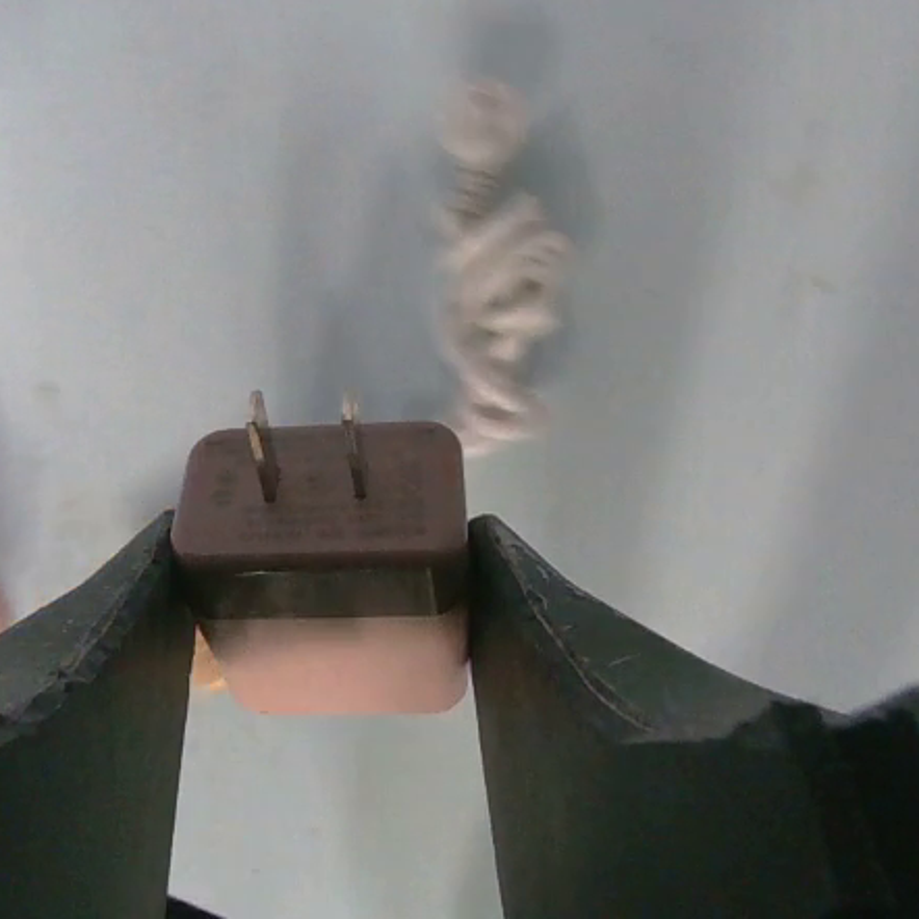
Can I get the width of the plug at (323, 508), in cm? Answer: around 3.8 cm
